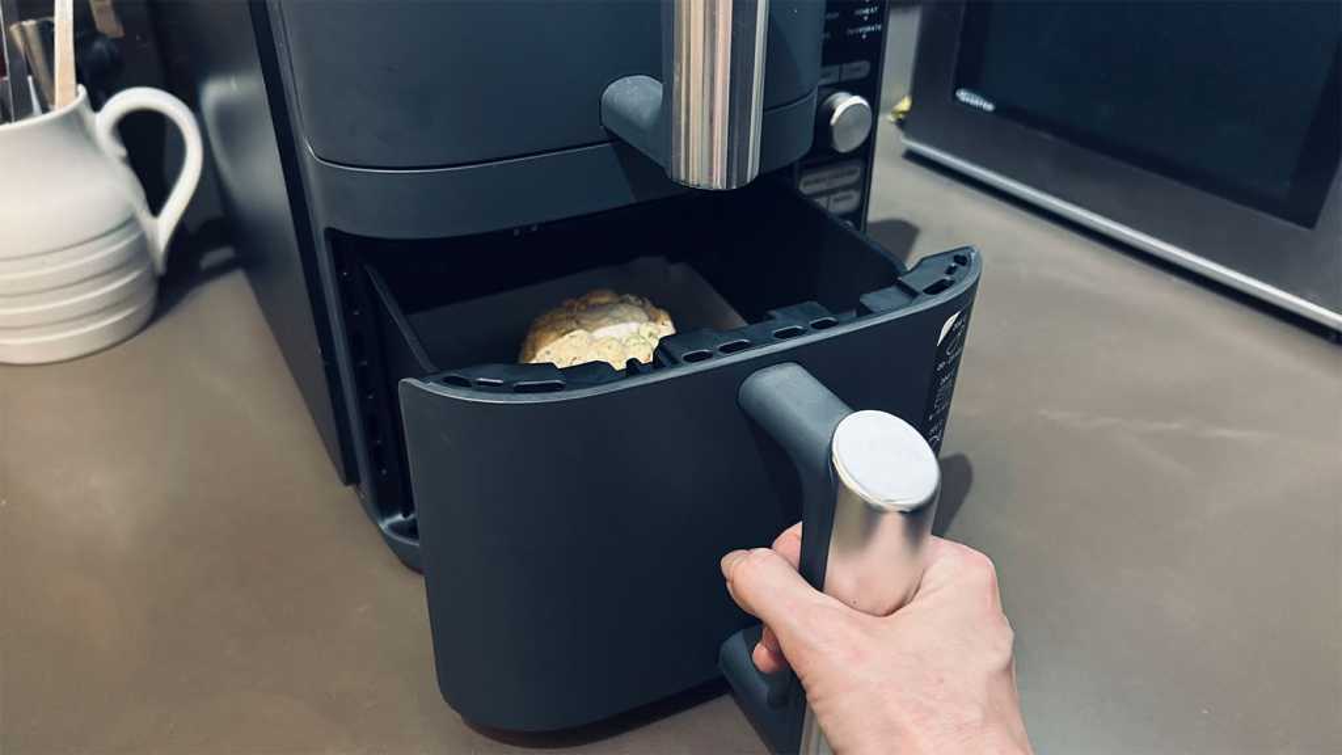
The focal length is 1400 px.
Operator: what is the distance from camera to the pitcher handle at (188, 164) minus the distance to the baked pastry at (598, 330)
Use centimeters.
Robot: 16.1
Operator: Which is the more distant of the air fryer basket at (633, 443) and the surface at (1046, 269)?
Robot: surface at (1046, 269)
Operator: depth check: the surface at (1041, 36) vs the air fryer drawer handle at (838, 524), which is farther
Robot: surface at (1041, 36)
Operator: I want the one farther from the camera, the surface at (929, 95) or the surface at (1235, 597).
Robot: surface at (929, 95)
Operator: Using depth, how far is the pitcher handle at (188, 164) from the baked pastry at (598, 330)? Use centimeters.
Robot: 31.6
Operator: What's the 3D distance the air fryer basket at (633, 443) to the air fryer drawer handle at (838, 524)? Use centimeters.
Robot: 8.7
